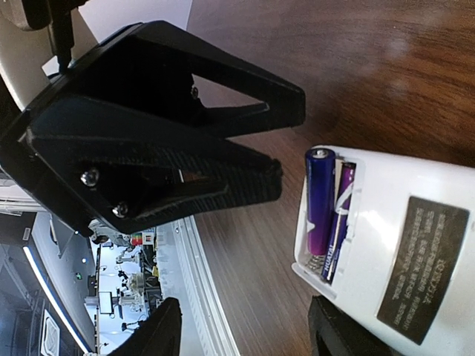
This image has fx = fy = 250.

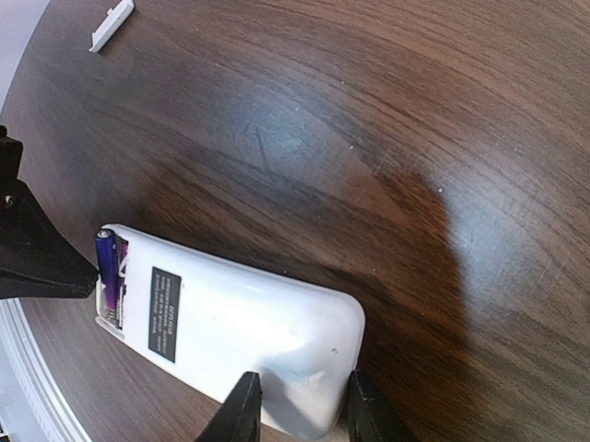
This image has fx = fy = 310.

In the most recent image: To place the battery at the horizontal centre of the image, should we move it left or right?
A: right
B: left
A
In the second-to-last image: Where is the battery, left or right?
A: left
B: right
B
